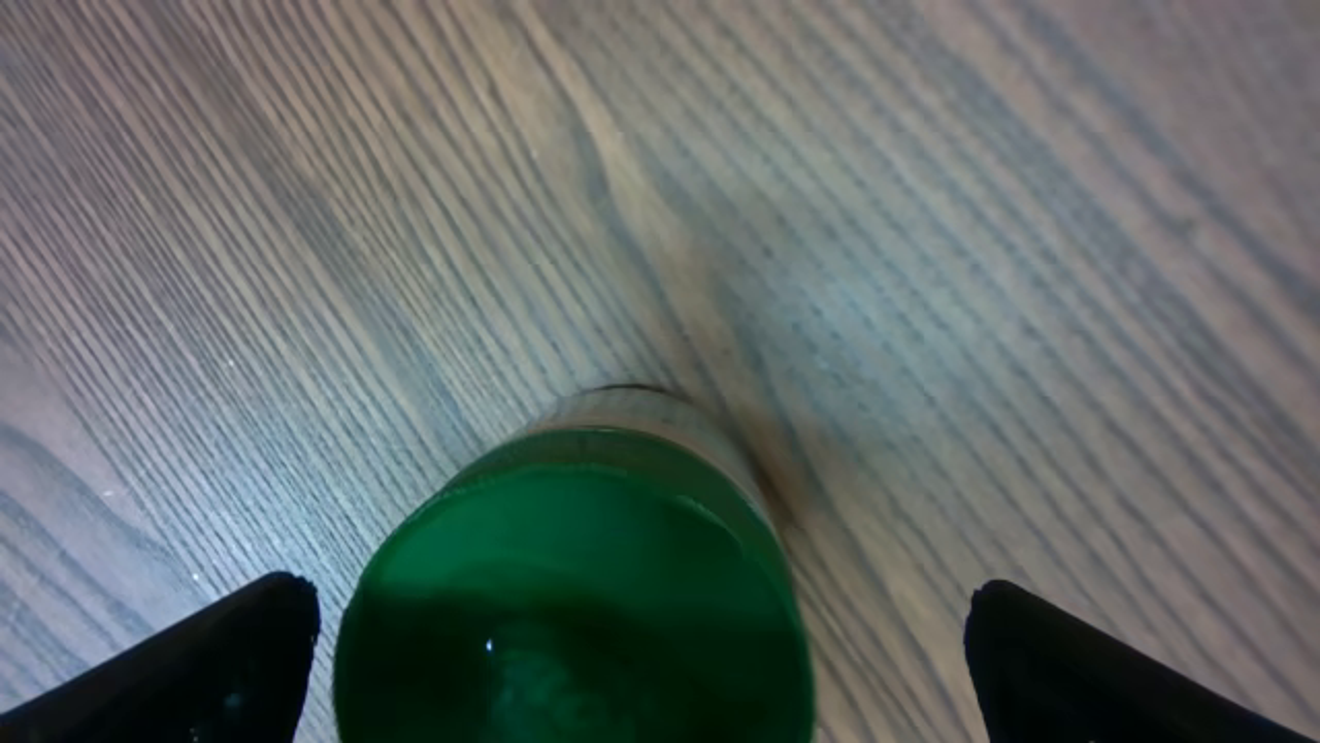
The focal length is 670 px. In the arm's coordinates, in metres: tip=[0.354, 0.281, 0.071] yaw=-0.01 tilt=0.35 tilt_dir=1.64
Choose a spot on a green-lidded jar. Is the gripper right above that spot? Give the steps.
Green-lidded jar: at (570, 616)
Spot straight below the gripper: (652, 614)
Offset right in the picture ≈ -0.011 m
Offset up in the picture ≈ 0.002 m
Picture right, in the arm's axes = (cos(yaw), sin(yaw)) = (cos(-0.01), sin(-0.01)) = (1.000, -0.010)
Picture up, in the arm's axes = (-sin(yaw), cos(yaw)) = (0.010, 1.000)
Move = offset right × picture right + offset up × picture up = -0.011 × (1.000, -0.010) + 0.002 × (0.010, 1.000) = (-0.011, 0.002) m
New position = tip + move = (0.354, 0.281) + (-0.011, 0.002) = (0.343, 0.283) m
Distance to move = √((-0.011)² + 0.002²) = 0.011 m
Lined up (within 0.02 m)? 0.011 < 0.02, so yes
